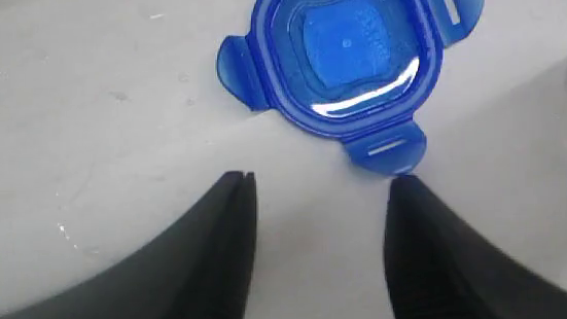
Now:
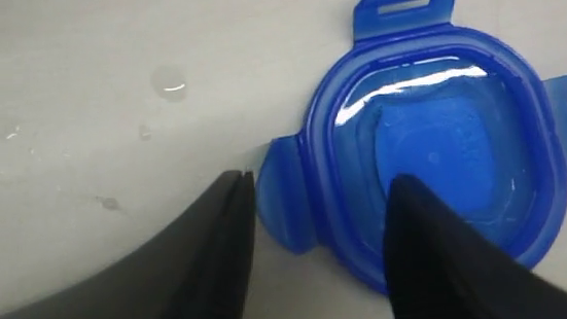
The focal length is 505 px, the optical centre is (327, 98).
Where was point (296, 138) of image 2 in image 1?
[246, 38]
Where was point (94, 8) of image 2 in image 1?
out of view
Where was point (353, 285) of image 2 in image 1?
[298, 136]
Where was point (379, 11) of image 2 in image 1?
out of view
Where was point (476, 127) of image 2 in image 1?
[375, 17]
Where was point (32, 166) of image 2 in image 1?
[62, 76]
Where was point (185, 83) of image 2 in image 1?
[162, 9]
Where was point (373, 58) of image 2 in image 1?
out of view
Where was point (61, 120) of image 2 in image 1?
[77, 43]
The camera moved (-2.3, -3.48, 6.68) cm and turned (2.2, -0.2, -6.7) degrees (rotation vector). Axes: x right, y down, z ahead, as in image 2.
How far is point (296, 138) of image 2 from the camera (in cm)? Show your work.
In image 1: (246, 38)
Lens distortion: small
Corrected for the turn = (246, 38) rotated by (-2.2, 0.2, 6.7) degrees = (255, 49)
Parallax in y = 49 - 138 = -89 px
Pixels from centre = 49 - 98 = -49 px
Depth = (focal length · move down - pixels from centre · move ahead) / parallax = (505 · (-3.48) - (-49) · 6.68) / (-89) = (-1757.4 - (-327.32)) / (-89) = -1430.08 / (-89) = 16.1 cm
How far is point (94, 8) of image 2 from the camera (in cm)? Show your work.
In image 1: out of view, so can't triangulate
Depth by eye ≈ 16.4 cm
